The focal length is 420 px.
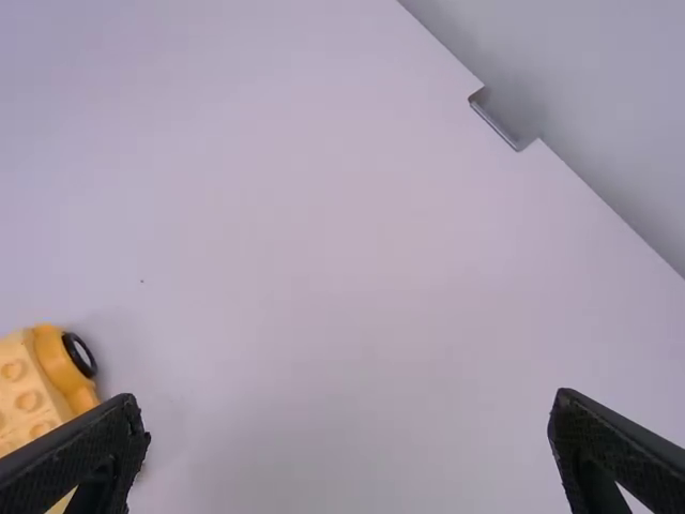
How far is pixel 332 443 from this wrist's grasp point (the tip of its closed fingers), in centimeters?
16.2

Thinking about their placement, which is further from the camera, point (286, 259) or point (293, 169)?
point (293, 169)

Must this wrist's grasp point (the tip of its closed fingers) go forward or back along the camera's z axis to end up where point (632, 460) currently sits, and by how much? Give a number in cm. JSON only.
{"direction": "back", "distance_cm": 2.7}

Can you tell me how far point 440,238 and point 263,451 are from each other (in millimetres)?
183

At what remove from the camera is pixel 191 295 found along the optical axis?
25.7 cm

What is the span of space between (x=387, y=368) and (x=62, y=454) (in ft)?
0.689

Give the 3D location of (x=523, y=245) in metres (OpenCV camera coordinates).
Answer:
(0.136, -0.012, 0.317)

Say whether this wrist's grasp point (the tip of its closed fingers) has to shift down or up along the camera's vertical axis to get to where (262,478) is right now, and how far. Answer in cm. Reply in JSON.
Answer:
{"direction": "down", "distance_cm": 8.3}

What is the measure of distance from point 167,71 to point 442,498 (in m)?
0.346

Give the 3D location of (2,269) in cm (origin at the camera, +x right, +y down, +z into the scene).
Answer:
(-19.8, 0.4, 24.1)

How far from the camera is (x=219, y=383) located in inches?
9.51

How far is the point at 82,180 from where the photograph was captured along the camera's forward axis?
0.885 ft

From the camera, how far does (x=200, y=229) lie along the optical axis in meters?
0.273

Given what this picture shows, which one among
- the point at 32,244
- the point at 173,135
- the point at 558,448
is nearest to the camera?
the point at 558,448

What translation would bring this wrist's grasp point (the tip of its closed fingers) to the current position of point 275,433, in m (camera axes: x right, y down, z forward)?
(-0.039, 0.062, 0.143)

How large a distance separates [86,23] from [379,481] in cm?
38.2

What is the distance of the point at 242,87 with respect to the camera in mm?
321

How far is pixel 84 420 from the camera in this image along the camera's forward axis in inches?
3.05

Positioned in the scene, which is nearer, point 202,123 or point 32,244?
point 32,244

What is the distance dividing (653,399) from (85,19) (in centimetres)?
50.0

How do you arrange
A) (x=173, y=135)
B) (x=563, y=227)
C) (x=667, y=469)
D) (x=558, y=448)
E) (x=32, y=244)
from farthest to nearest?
(x=563, y=227), (x=173, y=135), (x=32, y=244), (x=558, y=448), (x=667, y=469)

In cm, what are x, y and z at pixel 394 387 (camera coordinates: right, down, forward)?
(3.1, 7.7, 25.9)

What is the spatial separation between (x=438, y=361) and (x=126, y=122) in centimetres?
26.8

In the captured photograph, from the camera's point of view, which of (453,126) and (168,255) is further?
(453,126)

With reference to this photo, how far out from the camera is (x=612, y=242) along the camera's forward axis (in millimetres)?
335

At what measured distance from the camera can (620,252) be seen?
33.3 centimetres

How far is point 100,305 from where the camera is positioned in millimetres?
244
